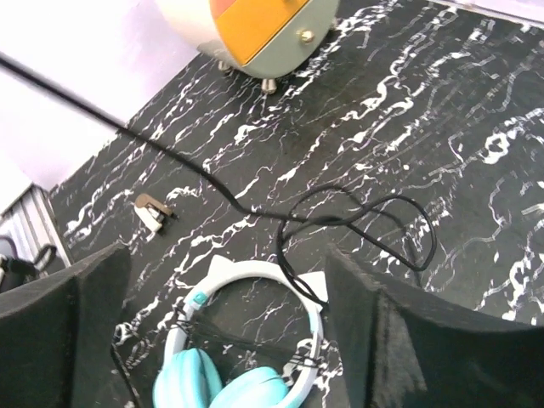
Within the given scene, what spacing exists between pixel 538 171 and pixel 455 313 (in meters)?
0.42

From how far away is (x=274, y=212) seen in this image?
0.51 meters

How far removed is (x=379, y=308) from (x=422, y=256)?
35.9 centimetres

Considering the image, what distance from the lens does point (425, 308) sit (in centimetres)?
7.9

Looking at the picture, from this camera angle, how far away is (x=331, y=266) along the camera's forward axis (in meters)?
0.13

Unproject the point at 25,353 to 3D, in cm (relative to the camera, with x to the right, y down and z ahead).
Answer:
(-4.9, 3.0, 6.9)

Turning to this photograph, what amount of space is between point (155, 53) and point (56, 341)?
30.68 inches

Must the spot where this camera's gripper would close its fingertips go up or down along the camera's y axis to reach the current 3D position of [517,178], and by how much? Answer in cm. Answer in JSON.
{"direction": "up", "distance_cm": 4.6}

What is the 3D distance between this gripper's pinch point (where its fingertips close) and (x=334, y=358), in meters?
0.30

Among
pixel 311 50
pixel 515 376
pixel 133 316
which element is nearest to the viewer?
pixel 515 376

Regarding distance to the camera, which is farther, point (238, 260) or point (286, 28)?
point (286, 28)

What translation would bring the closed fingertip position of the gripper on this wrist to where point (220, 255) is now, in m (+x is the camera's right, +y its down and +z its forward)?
(-0.053, 0.052, 0.358)

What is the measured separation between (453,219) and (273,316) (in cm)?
23.1

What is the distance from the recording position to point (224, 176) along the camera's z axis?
0.57 m

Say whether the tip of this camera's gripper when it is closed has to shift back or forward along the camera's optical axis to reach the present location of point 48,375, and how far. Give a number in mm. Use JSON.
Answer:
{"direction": "back", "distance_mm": 71}

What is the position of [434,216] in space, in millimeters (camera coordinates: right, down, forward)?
(184, 14, 431)

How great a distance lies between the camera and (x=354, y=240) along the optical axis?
451mm

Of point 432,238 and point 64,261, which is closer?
point 432,238

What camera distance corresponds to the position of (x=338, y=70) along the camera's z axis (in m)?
0.59

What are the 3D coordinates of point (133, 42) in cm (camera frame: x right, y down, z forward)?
(-27.5, -32.1, 71.4)

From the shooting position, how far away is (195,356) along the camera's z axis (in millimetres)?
389

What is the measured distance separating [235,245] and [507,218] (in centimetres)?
31.7

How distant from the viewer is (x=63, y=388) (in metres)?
0.08

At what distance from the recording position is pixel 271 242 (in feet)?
1.60

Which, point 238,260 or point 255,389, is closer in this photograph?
point 255,389

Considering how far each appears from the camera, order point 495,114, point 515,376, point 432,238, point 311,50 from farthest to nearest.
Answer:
point 311,50, point 495,114, point 432,238, point 515,376

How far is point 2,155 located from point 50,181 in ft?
0.33
